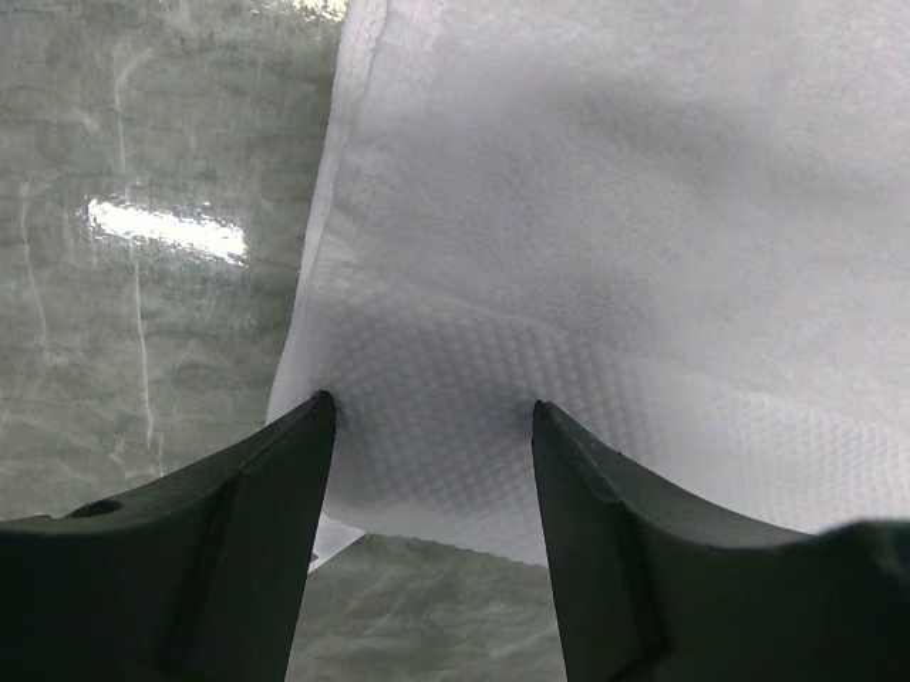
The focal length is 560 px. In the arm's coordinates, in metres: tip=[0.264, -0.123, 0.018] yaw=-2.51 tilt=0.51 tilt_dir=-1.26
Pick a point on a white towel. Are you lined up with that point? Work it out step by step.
White towel: pixel (627, 212)
Going straight down, the gripper lands at: (430, 410)
Error right in the picture: about 0.049 m
Error up in the picture: about 0.051 m
Picture right, in the arm's axes = (cos(yaw), sin(yaw)) = (cos(-2.51), sin(-2.51)) = (-0.807, -0.590)
Picture up, in the arm's axes = (-sin(yaw), cos(yaw)) = (0.590, -0.807)
Move = error right * picture right + error up * picture up = 0.049 * (-0.807, -0.590) + 0.051 * (0.590, -0.807) = (-0.009, -0.070) m
New position = tip + move = (0.264, -0.123) + (-0.009, -0.070) = (0.255, -0.193) m
Length of the move = sqrt((-0.009)^2 + (-0.070)^2) = 0.071 m
Lined up (within 0.02 m)? 0.071 >= 0.02, so no
